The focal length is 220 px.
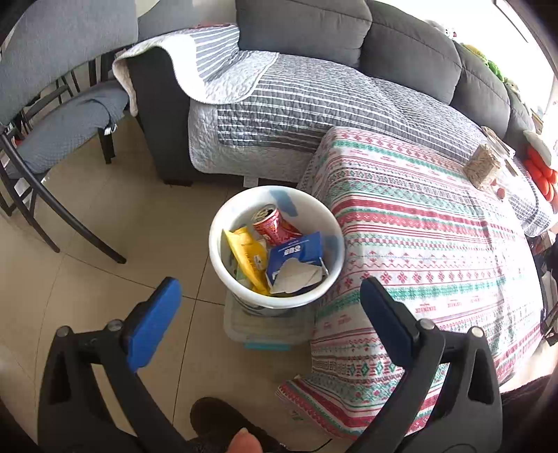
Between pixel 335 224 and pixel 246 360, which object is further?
pixel 246 360

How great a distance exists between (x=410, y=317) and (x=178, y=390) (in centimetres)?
55.7

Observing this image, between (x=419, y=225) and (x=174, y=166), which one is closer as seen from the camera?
(x=419, y=225)

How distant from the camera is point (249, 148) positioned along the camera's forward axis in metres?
0.537

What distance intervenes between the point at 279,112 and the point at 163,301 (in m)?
0.479

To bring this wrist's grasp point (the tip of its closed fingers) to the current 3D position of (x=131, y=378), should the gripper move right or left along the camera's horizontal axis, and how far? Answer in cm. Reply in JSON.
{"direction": "left", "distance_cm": 4.1}

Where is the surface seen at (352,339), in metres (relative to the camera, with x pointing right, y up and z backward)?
(0.098, -0.142, -0.211)

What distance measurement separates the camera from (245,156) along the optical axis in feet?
1.824

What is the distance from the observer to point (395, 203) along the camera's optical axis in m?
0.321

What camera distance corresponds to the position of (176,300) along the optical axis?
97 mm

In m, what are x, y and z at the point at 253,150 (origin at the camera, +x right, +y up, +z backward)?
(-0.043, 0.179, -0.539)

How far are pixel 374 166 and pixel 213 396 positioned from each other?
0.624 meters

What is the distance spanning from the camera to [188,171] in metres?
0.675

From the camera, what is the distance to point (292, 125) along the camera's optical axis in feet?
1.573

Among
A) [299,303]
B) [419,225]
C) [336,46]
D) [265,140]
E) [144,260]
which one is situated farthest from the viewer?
[336,46]

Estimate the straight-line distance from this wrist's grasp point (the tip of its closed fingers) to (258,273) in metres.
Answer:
0.190

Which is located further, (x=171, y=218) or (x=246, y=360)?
(x=171, y=218)

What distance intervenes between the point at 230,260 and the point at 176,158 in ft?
1.576

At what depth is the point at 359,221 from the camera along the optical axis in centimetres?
29.4

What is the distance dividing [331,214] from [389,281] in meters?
0.132

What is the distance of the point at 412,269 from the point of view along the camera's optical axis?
24.9 centimetres

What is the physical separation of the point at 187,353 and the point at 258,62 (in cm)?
86.2

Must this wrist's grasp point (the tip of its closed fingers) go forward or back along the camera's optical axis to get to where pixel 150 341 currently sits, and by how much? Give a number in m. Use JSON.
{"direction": "back", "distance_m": 0.062}

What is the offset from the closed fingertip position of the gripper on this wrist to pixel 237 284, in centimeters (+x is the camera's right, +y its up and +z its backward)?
(-3.7, -4.2, -11.0)

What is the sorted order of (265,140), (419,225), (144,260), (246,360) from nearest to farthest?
(419,225) → (246,360) → (265,140) → (144,260)

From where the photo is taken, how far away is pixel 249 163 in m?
0.576

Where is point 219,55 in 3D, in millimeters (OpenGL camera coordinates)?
(-164, 528, -528)
